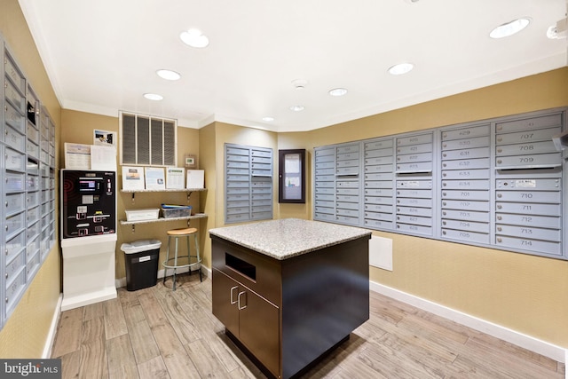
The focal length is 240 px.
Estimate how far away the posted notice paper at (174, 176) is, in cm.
341.8
